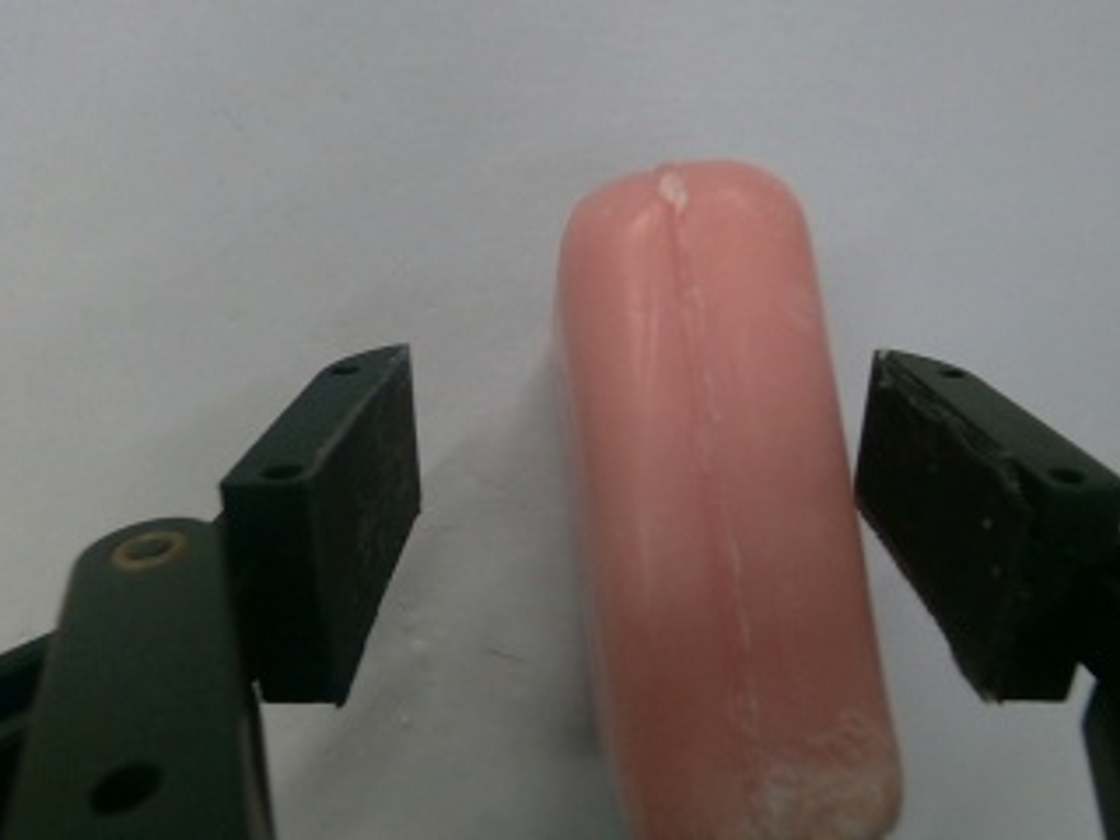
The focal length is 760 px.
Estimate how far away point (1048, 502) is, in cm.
6.9
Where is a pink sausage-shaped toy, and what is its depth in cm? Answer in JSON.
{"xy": [747, 740], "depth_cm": 7.4}
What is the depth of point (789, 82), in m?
0.145
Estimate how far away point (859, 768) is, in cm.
7.4
